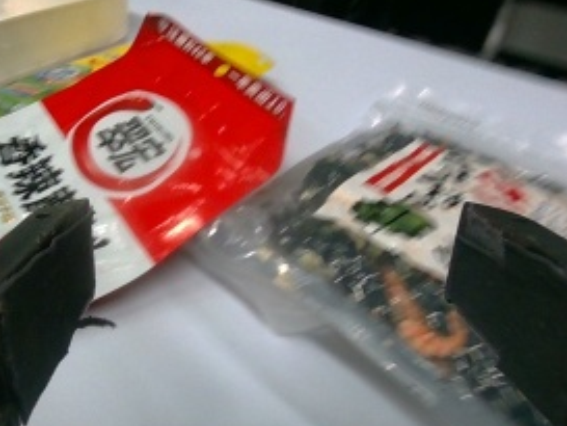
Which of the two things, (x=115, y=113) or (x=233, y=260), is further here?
(x=115, y=113)

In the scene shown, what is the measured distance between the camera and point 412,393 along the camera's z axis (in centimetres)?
18.6

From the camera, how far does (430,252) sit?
19.8cm

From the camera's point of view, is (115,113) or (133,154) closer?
(133,154)

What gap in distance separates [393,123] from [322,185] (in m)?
0.127

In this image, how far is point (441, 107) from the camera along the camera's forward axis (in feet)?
1.244

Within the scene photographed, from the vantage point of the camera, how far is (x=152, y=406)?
0.547ft

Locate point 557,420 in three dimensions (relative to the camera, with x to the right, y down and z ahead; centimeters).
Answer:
(4.1, 3.1, 7.4)

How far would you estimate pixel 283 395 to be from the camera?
0.177 meters

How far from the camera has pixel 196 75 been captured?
256 mm

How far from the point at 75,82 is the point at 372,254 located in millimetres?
238

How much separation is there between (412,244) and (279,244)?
56 millimetres

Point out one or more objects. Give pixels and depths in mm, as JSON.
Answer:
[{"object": "red sauce packet", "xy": [129, 154], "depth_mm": 229}]

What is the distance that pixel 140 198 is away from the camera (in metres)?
0.210

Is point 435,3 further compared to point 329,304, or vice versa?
point 435,3

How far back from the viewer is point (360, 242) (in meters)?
0.199

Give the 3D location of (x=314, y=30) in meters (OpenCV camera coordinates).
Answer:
(0.032, -0.196, 0.488)

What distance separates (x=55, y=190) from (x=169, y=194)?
2.61 inches
